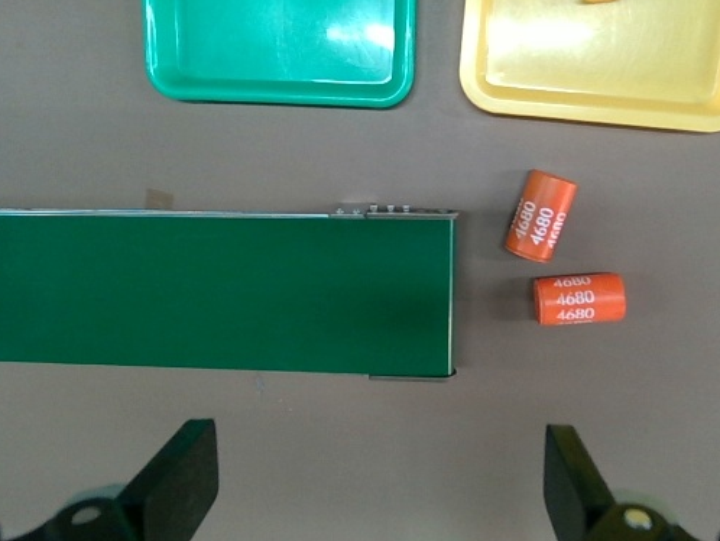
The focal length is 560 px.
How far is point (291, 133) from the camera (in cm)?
55.3
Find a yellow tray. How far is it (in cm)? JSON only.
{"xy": [668, 57], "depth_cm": 51.8}
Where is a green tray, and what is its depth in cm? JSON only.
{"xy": [327, 42], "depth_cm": 53.3}
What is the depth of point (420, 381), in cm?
54.1
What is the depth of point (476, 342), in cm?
58.8
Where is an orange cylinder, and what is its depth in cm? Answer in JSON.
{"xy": [550, 196], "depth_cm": 52.2}
